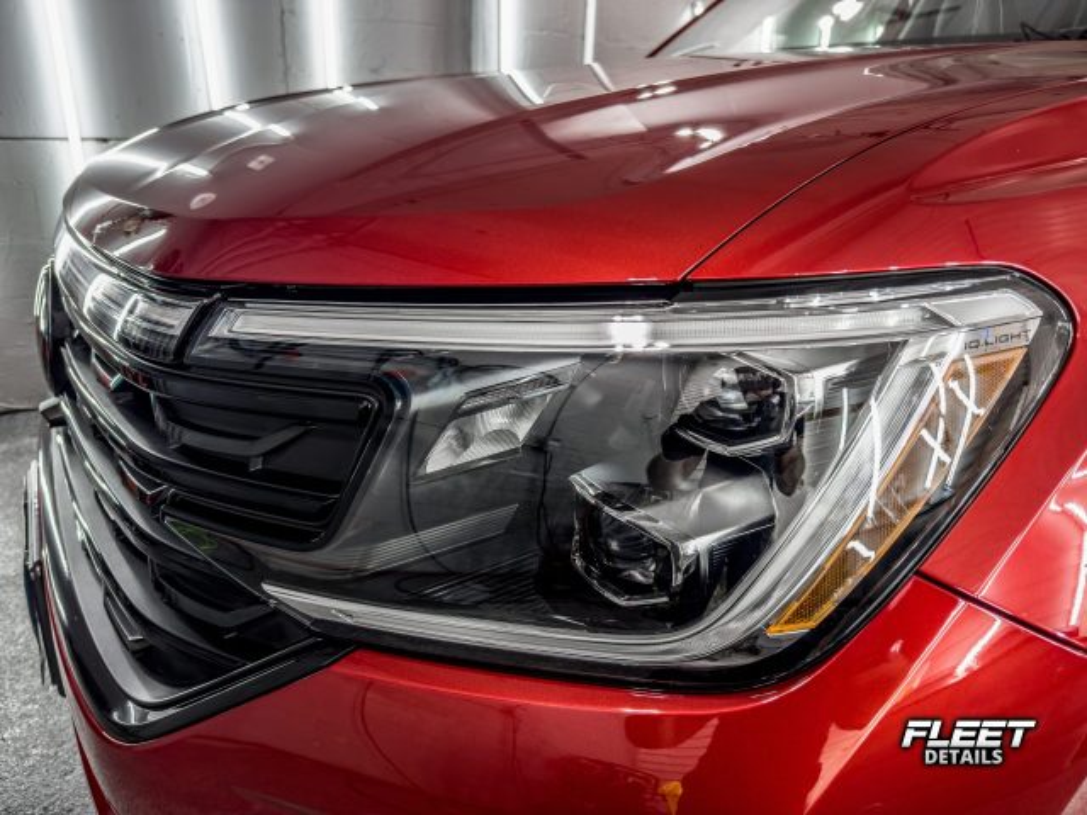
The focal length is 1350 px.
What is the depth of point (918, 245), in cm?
99.0
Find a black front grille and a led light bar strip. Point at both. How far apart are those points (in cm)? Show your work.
Black front grille: at (170, 515), depth: about 121.0 cm
Led light bar strip: at (597, 325), depth: about 101.2 cm
Offset in the image plane: about 40.7 cm
Depth offset = 121.0 - 101.2 = 19.8 cm
Straight-line distance = sqrt(offset in the image plane^2 + depth offset^2) = sqrt(40.7^2 + 19.8^2) = 45.3 cm
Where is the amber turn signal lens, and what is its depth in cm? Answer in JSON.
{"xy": [906, 484], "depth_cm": 96.7}
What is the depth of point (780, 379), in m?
0.99
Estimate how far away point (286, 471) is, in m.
1.13
